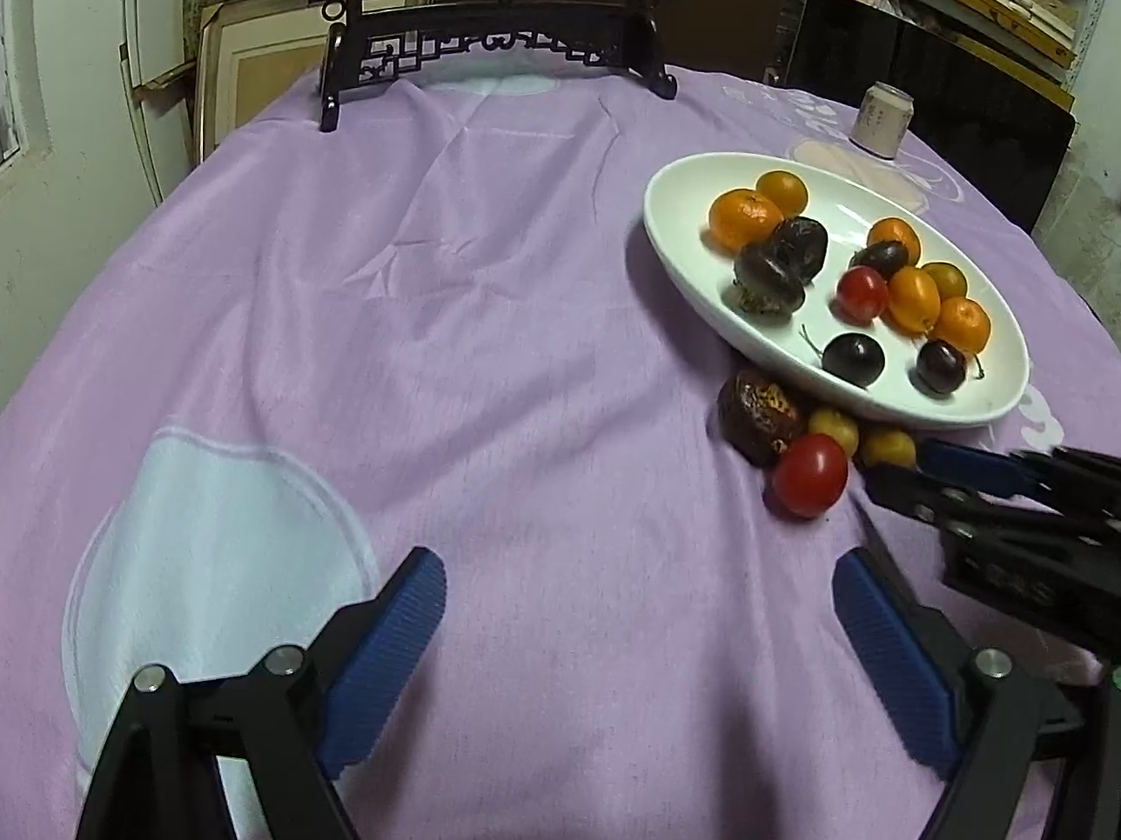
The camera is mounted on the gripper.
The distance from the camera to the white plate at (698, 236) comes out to 31.1 centimetres.
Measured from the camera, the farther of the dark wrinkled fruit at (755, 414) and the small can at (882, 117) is the small can.
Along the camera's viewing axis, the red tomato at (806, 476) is 19.2 centimetres out.
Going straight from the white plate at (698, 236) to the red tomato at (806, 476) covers 17.7 centimetres.
